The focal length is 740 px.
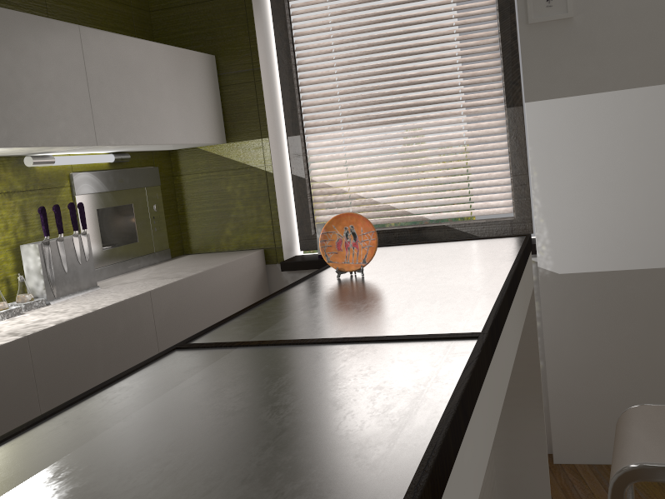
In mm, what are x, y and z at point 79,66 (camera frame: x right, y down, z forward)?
(-899, -652, 2671)

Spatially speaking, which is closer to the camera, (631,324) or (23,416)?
(23,416)

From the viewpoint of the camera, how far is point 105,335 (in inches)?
97.9

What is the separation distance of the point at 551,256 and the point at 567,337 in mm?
371

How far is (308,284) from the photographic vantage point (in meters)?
2.19

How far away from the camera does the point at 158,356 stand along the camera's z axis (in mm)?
1487

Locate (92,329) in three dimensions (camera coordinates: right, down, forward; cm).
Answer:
(-78, 26, 243)

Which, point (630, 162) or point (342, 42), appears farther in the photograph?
point (342, 42)

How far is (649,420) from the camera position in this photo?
1853 millimetres

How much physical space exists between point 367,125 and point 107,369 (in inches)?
72.5

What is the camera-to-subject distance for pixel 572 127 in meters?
3.12

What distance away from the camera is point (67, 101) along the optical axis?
8.52 ft

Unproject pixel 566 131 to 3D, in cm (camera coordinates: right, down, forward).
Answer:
(100, -51, 313)

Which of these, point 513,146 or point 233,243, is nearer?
point 513,146

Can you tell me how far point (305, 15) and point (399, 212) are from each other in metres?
10.3

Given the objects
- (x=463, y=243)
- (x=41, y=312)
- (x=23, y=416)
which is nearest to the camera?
(x=23, y=416)

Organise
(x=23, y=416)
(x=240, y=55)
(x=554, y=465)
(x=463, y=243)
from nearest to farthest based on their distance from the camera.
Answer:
1. (x=23, y=416)
2. (x=463, y=243)
3. (x=554, y=465)
4. (x=240, y=55)

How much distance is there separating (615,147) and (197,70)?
192 centimetres

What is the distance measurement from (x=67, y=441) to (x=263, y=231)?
2.72 meters

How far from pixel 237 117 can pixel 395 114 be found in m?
0.78

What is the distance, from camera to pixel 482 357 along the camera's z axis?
1247 mm

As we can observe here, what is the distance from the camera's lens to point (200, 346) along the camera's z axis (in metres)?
1.54

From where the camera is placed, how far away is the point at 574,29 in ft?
10.0
